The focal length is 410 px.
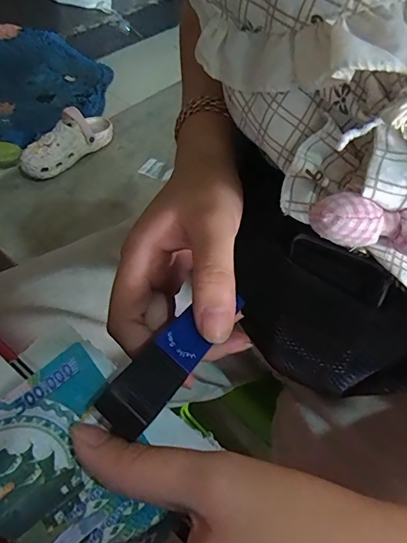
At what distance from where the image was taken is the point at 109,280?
32.5 centimetres

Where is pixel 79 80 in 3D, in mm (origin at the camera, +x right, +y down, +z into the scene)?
(-386, -595, 1229)

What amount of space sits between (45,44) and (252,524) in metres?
1.392

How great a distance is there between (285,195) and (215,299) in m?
0.058

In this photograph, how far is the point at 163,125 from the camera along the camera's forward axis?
114.7 cm

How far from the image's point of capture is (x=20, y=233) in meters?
0.903

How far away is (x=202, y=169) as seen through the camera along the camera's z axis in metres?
0.239

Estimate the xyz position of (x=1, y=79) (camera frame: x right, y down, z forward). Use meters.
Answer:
(-0.569, -0.544, 1.117)

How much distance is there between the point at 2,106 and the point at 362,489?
1.244m

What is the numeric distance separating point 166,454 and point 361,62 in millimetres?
151

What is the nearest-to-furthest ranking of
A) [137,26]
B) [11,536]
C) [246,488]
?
[246,488], [11,536], [137,26]

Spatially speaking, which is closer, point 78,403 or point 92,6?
point 78,403

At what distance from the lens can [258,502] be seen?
125 millimetres

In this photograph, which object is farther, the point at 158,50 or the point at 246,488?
the point at 158,50

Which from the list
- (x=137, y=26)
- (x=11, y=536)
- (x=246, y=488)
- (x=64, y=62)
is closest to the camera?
(x=246, y=488)

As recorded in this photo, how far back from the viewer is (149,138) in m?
1.121

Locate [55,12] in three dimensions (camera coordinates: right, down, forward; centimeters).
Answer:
(-46.8, -81.8, 123.1)

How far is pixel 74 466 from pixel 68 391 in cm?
2.8

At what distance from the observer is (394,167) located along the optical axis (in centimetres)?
14.8

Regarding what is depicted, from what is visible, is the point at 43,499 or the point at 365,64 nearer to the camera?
the point at 365,64

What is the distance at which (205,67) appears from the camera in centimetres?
20.7

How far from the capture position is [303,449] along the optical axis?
0.292m

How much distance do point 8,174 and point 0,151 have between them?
8.6 centimetres
